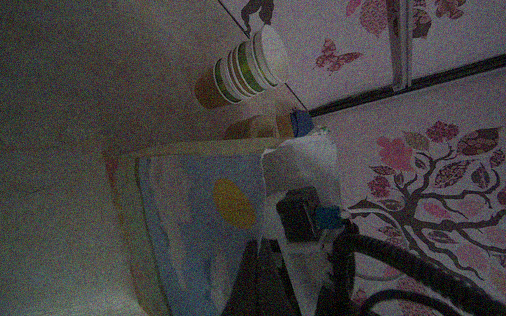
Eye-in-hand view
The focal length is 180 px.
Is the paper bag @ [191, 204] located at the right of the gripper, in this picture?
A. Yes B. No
B
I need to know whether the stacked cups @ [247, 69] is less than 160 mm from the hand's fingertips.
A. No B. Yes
A
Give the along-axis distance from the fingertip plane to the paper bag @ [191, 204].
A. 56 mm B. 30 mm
B
